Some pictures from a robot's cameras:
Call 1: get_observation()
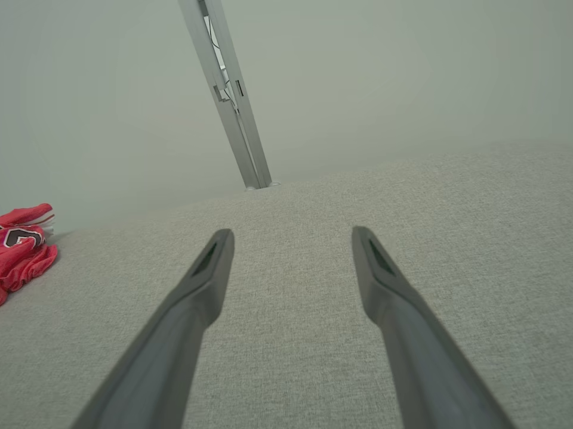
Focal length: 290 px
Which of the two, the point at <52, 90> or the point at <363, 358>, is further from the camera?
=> the point at <52, 90>
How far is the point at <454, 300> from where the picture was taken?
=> 22.7 cm
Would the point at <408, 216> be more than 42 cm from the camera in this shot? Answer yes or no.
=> no
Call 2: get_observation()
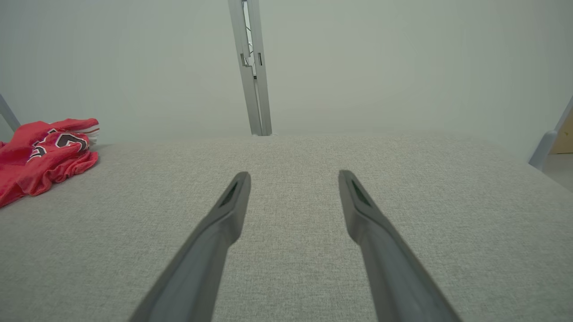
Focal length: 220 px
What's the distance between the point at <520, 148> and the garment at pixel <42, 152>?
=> 128.0 cm
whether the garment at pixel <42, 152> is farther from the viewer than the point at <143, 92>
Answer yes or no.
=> no
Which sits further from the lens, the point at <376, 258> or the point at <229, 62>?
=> the point at <229, 62>
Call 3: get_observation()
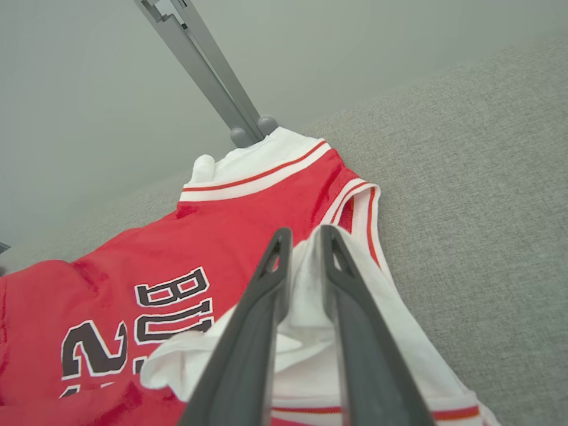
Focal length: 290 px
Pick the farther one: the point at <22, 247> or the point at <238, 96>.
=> the point at <238, 96>
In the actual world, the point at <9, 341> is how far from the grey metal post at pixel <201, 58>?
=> 49.0 cm
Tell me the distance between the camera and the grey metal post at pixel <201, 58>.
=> 53.1 cm
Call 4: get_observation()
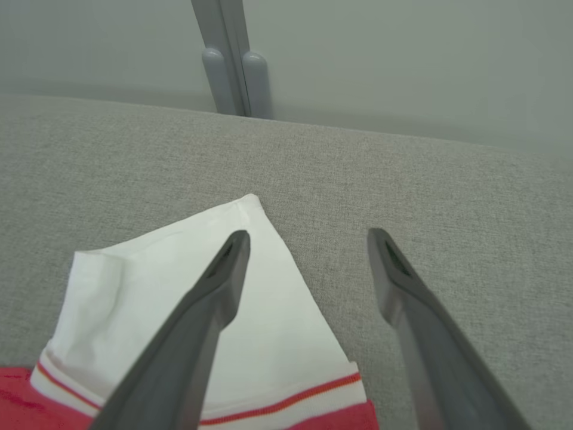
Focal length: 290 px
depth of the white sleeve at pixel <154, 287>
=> 17.0 cm
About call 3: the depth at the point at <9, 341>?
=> 29.7 cm
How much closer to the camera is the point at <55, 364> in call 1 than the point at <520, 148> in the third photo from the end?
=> 47.7 cm
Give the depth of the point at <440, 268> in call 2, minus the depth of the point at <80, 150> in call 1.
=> -56.4 cm
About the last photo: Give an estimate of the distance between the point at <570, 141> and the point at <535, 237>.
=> 45.2 cm
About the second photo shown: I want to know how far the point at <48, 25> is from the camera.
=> 64.2 cm
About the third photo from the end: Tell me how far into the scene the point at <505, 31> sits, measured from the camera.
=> 56.6 cm
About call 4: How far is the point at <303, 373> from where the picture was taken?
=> 15.2 cm
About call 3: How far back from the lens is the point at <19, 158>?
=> 71.2 cm
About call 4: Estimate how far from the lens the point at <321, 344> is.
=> 15.8 cm
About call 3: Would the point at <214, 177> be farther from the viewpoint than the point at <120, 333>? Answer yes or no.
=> yes
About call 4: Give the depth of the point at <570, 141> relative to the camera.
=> 47.8 cm
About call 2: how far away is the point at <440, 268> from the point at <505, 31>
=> 73.3 cm
